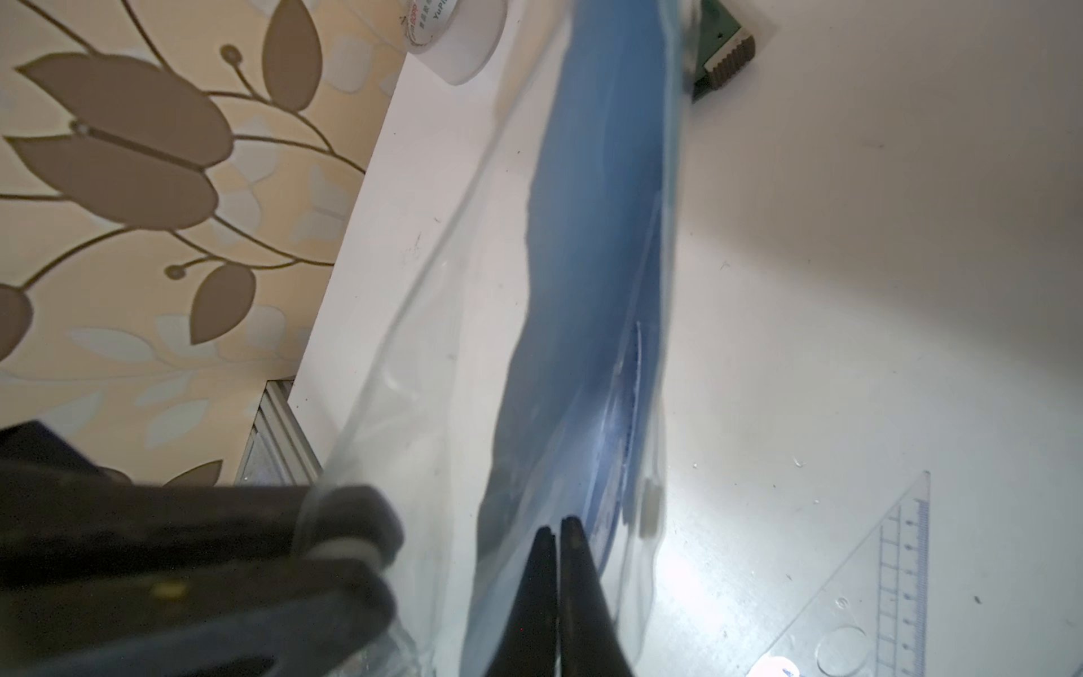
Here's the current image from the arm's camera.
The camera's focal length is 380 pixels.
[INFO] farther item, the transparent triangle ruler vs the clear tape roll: The clear tape roll
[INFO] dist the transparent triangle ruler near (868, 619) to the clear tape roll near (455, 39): 46.3 cm
